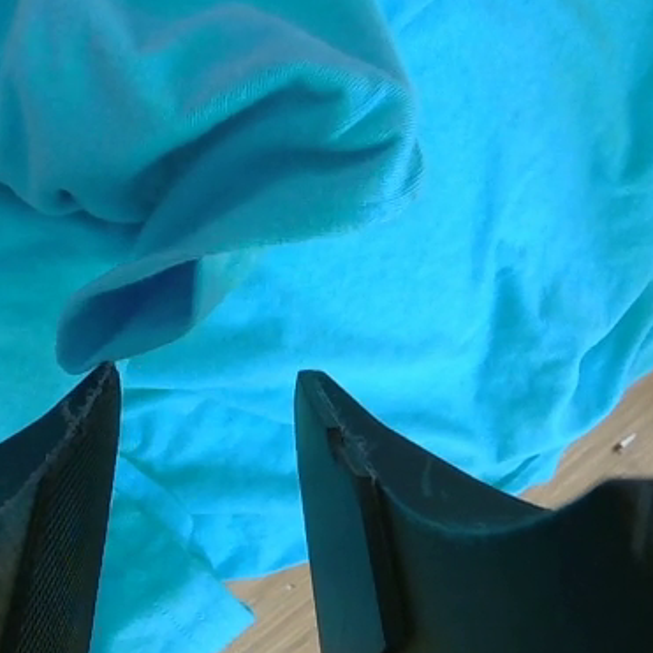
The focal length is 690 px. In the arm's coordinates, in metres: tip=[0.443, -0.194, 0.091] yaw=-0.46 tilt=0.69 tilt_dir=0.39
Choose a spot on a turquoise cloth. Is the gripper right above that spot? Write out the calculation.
Turquoise cloth: at (407, 131)
Spot straight below the gripper: (95, 271)
Offset right in the picture ≈ 0.028 m
Offset up in the picture ≈ 0.053 m
Picture right, in the arm's axes = (cos(yaw), sin(yaw)) = (cos(-0.46), sin(-0.46)) = (0.896, -0.444)
Picture up, in the arm's axes = (-sin(yaw), cos(yaw)) = (0.444, 0.896)
Move = offset right · picture right + offset up · picture up = 0.028 · (0.896, -0.444) + 0.053 · (0.444, 0.896) = (0.049, 0.035) m
New position = tip + move = (0.443, -0.194) + (0.049, 0.035) = (0.492, -0.159) m
Length of the move = √(0.049² + 0.035²) = 0.060 m
Lined up (within 0.02 m)? 0.060 ≥ 0.02, so no
